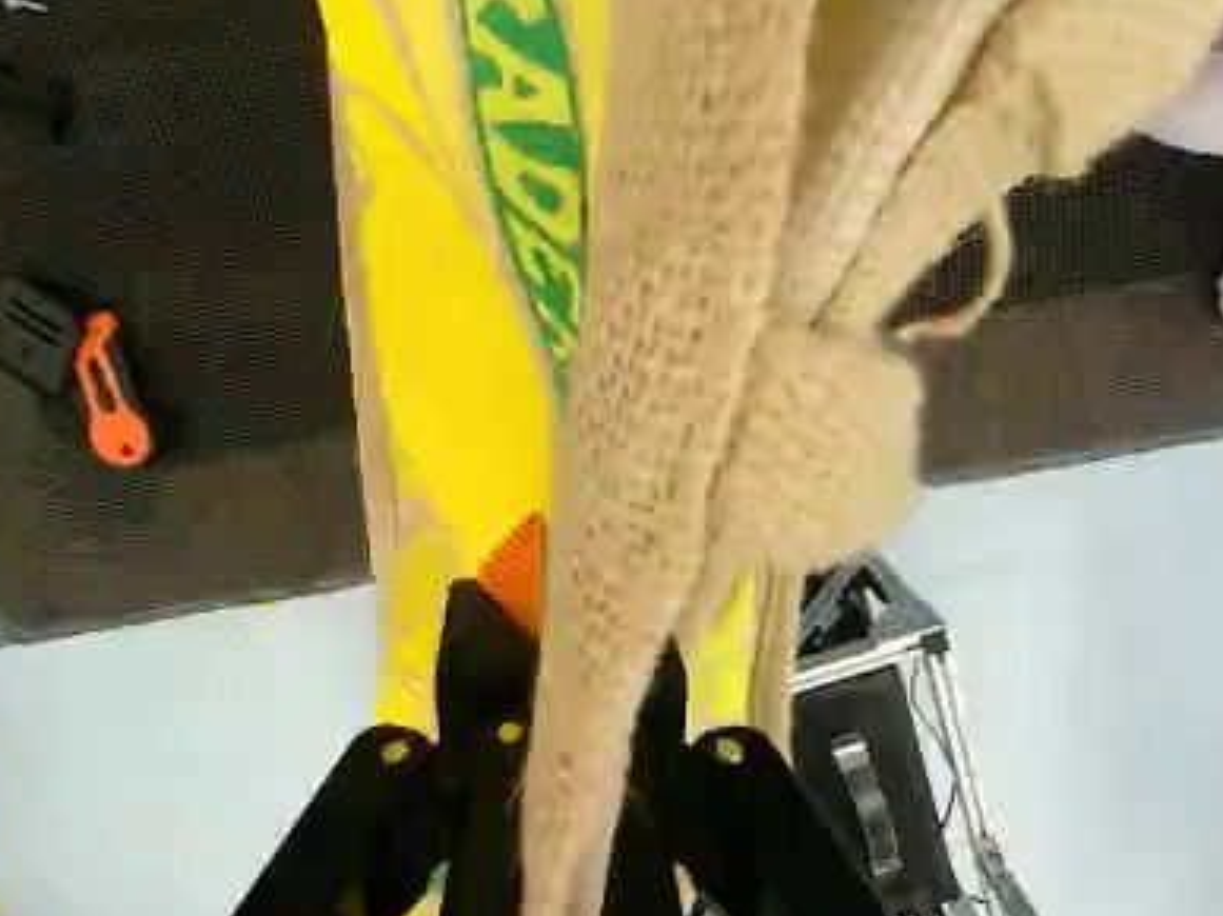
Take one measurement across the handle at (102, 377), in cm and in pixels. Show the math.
Physical size ≈ 9.8 cm
Opposite edges: (85, 319), (128, 465)
Size in pixels = √((128 − 85)² + (465 − 319)²) = 152 px
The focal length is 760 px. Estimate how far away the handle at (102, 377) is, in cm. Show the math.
Distance from the camera = focal length × physical size / size in pixels = 760 × 9.8 / 152 = 49.0 cm
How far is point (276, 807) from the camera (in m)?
1.425
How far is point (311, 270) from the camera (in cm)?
48.2
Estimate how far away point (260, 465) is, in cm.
52.7
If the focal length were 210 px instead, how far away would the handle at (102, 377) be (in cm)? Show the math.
Distance from the camera = focal length × physical size / size in pixels = 210 × 9.8 / 152 = 13.5 cm
